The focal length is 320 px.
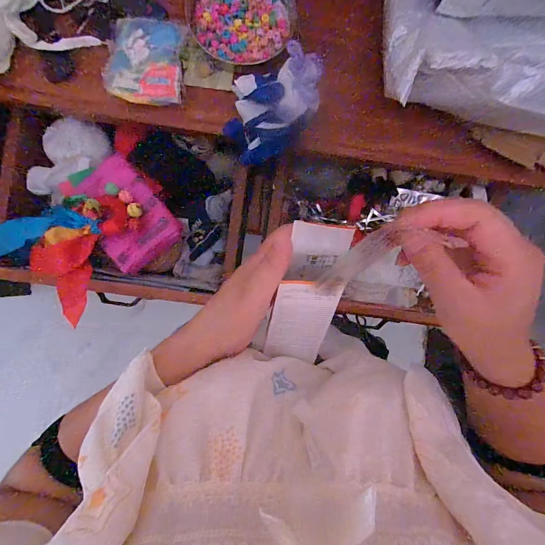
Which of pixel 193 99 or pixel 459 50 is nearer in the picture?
pixel 459 50

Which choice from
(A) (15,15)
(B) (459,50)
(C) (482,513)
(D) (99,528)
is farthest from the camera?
(A) (15,15)

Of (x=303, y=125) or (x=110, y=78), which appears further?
(x=303, y=125)

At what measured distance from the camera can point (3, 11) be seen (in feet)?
1.23

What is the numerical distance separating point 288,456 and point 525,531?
5.11 inches

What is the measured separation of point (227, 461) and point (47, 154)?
520 millimetres

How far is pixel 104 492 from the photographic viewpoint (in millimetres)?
163

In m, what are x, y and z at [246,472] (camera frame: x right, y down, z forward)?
(-0.015, 0.120, 0.191)

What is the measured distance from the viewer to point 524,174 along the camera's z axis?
1.464 ft

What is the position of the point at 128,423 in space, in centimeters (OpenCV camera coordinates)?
(-8.9, 9.3, 19.7)

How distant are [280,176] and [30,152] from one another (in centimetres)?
37.0

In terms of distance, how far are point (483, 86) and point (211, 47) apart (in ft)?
1.08

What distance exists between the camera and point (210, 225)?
48.6cm

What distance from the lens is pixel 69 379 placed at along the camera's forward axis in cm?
45.7

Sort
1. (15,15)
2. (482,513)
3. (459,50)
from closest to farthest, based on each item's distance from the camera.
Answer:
(482,513), (459,50), (15,15)

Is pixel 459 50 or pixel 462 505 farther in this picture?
pixel 459 50

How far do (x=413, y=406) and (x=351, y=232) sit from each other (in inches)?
5.51

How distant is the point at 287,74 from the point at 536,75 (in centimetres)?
27.9

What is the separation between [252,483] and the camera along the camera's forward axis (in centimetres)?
18.7

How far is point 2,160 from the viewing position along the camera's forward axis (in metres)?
0.45

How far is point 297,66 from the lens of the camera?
0.35 m

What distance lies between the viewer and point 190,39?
40.4 centimetres

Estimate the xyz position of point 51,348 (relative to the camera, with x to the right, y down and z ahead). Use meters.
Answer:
(-0.312, 0.107, 0.450)
